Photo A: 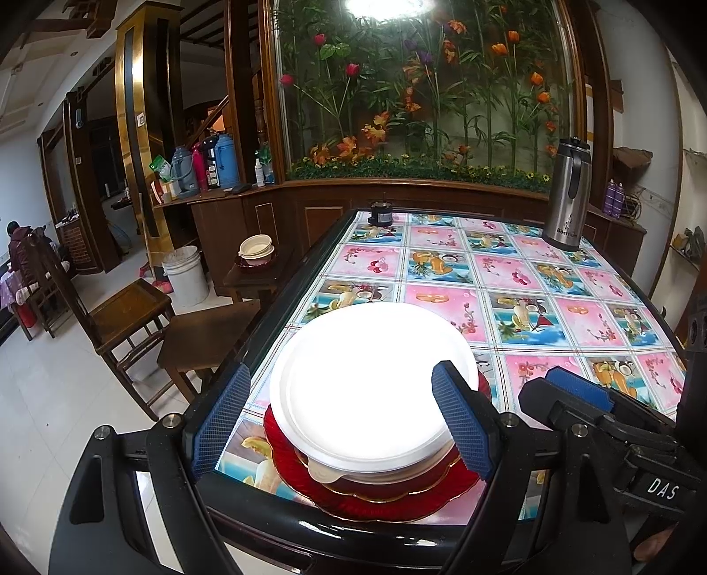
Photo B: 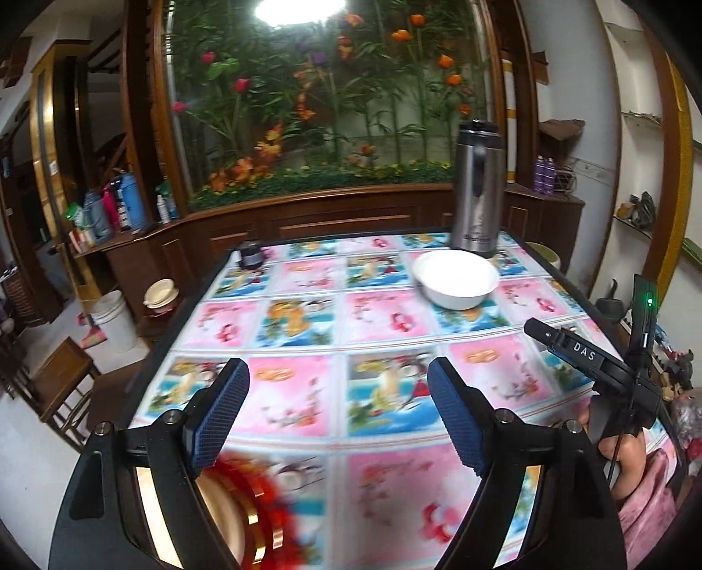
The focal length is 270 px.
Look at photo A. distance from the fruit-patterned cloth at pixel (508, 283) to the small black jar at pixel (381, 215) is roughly 37.4 centimetres
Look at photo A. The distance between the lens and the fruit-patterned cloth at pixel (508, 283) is 43.8 centimetres.
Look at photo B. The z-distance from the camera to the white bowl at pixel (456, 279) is 48.0 centimetres.
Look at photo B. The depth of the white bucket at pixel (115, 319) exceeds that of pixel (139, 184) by 19.7 centimetres.
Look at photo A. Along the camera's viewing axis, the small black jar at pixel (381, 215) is 69.0 centimetres out.
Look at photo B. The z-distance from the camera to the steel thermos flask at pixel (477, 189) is 45.3 centimetres.
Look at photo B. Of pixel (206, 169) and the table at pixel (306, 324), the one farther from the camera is pixel (206, 169).
